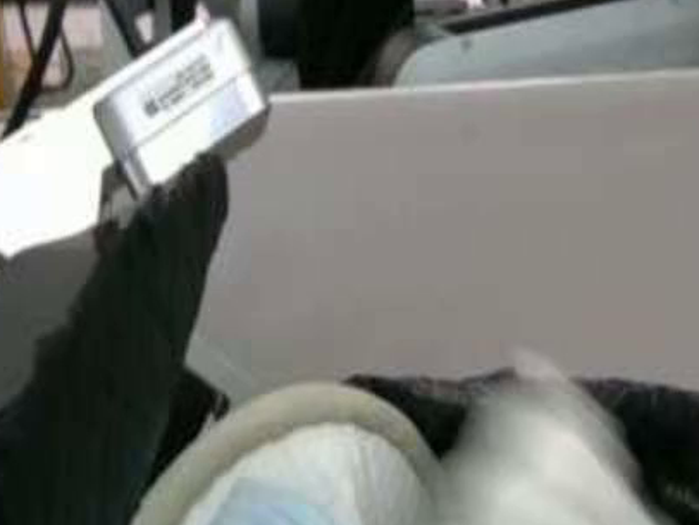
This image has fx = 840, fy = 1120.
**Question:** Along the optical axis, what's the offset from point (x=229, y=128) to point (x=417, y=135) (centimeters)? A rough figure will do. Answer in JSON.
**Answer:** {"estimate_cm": 44}

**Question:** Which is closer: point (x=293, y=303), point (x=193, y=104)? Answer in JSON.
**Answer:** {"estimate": "point (x=193, y=104)"}

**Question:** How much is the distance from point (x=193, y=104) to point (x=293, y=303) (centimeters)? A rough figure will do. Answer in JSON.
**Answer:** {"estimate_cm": 48}

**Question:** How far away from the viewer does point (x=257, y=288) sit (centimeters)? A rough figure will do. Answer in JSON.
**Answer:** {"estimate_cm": 72}

